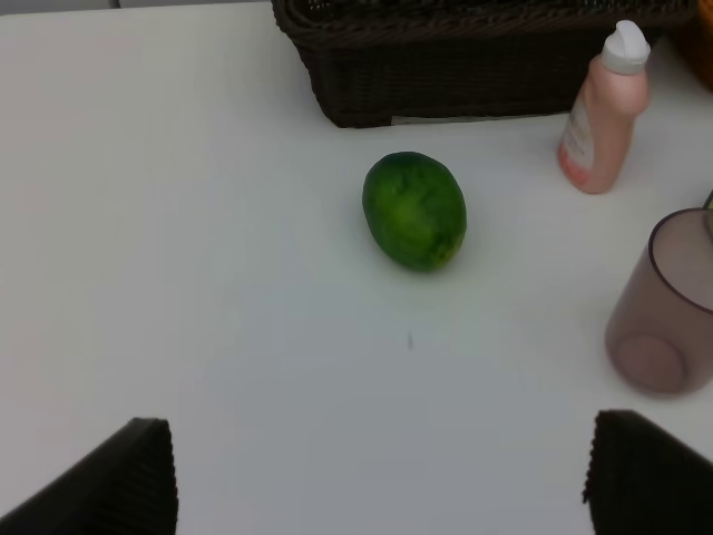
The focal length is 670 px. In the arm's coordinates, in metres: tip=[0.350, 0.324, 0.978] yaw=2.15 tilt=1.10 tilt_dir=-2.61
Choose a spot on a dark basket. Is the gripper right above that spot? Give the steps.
Dark basket: at (479, 57)
Spot straight below the gripper: below the image
Error right in the image ≈ 0.096 m
Error up in the image ≈ 0.366 m
Image right, in the arm's axes = (cos(yaw), sin(yaw)) = (cos(2.15), sin(2.15)) = (-0.547, 0.837)
Image up, in the arm's axes = (-sin(yaw), cos(yaw)) = (-0.837, -0.547)
Move = error right × image right + error up × image up = 0.096 × (-0.547, 0.837) + 0.366 × (-0.837, -0.547) = (-0.359, -0.120) m
Goal = tip + move = (0.350, 0.324) + (-0.359, -0.120) = (-0.009, 0.204) m
Length of the move = √((-0.359)² + (-0.120)²) = 0.379 m
Lined up (within 0.02 m)? 0.379 ≥ 0.02, so no
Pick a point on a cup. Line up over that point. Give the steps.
Cup: at (668, 313)
Spot straight below the gripper: below the image
Error right in the image ≈ 0.162 m
Error up in the image ≈ 0.142 m
Image right, in the arm's axes = (cos(yaw), sin(yaw)) = (cos(2.15), sin(2.15)) = (-0.547, 0.837)
Image up, in the arm's axes = (-sin(yaw), cos(yaw)) = (-0.837, -0.547)
Move = error right × image right + error up × image up = 0.162 × (-0.547, 0.837) + 0.142 × (-0.837, -0.547) = (-0.207, 0.058) m
Goal = tip + move = (0.350, 0.324) + (-0.207, 0.058) = (0.143, 0.382) m
Length of the move = √((-0.207)² + 0.058²) = 0.215 m
Lined up to begin with (within 0.02 m)? 0.215 ≥ 0.02, so no
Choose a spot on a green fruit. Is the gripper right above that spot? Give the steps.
Green fruit: at (414, 213)
Spot straight below the gripper: below the image
Error right in the image ≈ 0.048 m
Error up in the image ≈ 0.241 m
Image right, in the arm's axes = (cos(yaw), sin(yaw)) = (cos(2.15), sin(2.15)) = (-0.547, 0.837)
Image up, in the arm's axes = (-sin(yaw), cos(yaw)) = (-0.837, -0.547)
Move = error right × image right + error up × image up = 0.048 × (-0.547, 0.837) + 0.241 × (-0.837, -0.547) = (-0.228, -0.092) m
Goal = tip + move = (0.350, 0.324) + (-0.228, -0.092) = (0.122, 0.232) m
Length of the move = √((-0.228)² + (-0.092)²) = 0.246 m
Lined up (within 0.02 m)? 0.246 ≥ 0.02, so no
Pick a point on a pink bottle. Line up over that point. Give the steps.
Pink bottle: at (602, 117)
Spot straight below the gripper: below the image
Error right in the image ≈ 0.168 m
Error up in the image ≈ 0.303 m
Image right, in the arm's axes = (cos(yaw), sin(yaw)) = (cos(2.15), sin(2.15)) = (-0.547, 0.837)
Image up, in the arm's axes = (-sin(yaw), cos(yaw)) = (-0.837, -0.547)
Move = error right × image right + error up × image up = 0.168 × (-0.547, 0.837) + 0.303 × (-0.837, -0.547) = (-0.346, -0.025) m
Goal = tip + move = (0.350, 0.324) + (-0.346, -0.025) = (0.004, 0.299) m
Length of the move = √((-0.346)² + (-0.025)²) = 0.347 m
Lined up to begin with (within 0.02 m)? 0.347 ≥ 0.02, so no
